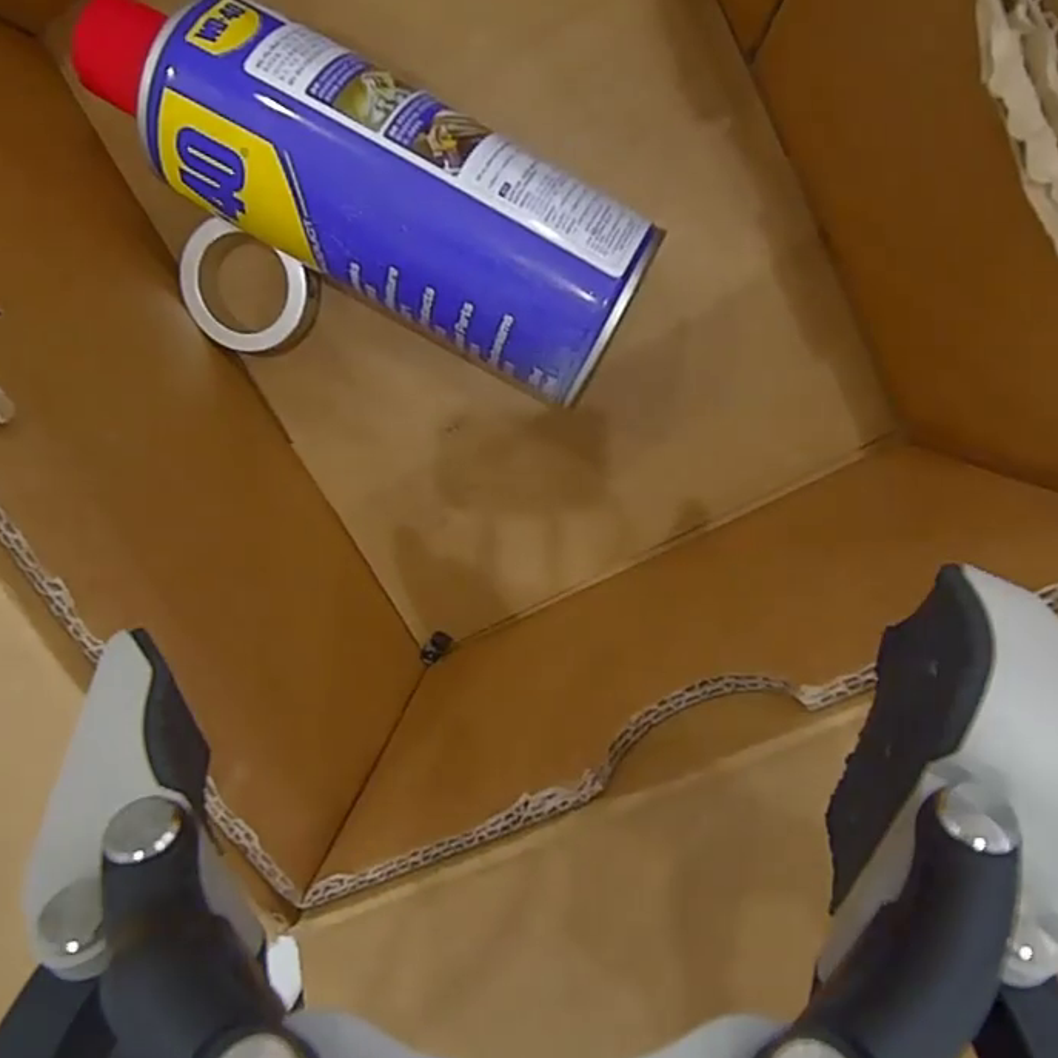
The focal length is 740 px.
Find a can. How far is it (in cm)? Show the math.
Location: (391, 187)
Endpoints: (80, 16), (619, 323)
Span in the image = √((619 - 80)² + (323 - 16)²) = 620 px
Physical span ≈ 19.5 cm
Depth = focal length · physical span / span in the image = 740 · 19.5 / 620 = 23.3 cm
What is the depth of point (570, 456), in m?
0.300
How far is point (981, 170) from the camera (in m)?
0.149
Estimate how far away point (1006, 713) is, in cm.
7.5
